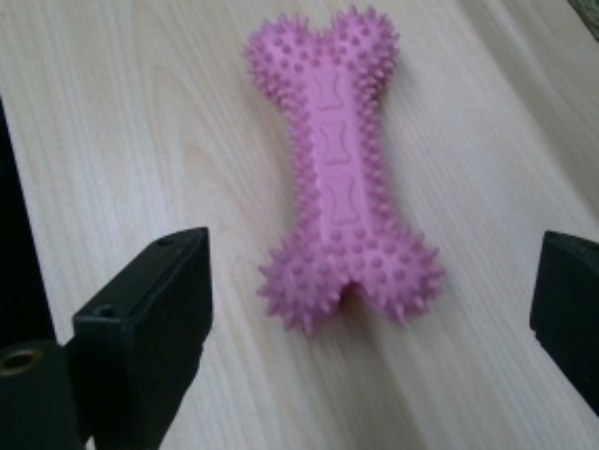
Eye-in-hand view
Can you tell how far pixel (95, 34) is from the camera? A rough figure will do. Use a full sentence.
Answer:
Looking through the camera, pixel (95, 34) is about 212 mm away.
Could you tell me how far apart pixel (404, 26) and pixel (198, 289) really are? A rough figure will do. Use a full sentence.
Answer:
The Euclidean distance from pixel (404, 26) to pixel (198, 289) measures 160 mm.
Roughly how far is the pink spiky toy bone at pixel (341, 167) from pixel (177, 59) in the actual scene? A rough figure will do. Use a full sentence.
Answer:
The distance of the pink spiky toy bone at pixel (341, 167) from pixel (177, 59) is about 101 mm.
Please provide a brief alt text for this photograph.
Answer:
Pink spiky toy bone between black gripper jaws
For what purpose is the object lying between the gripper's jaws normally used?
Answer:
For a dog to chew
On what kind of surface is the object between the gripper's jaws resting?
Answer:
A light wood-grain surface
Give the depth of the pink spiky toy bone at pixel (341, 167) relative to the camera. A rough figure will do. Use a full sentence.
Answer:
In this image, the depth of the pink spiky toy bone at pixel (341, 167) is roughly 151 mm.
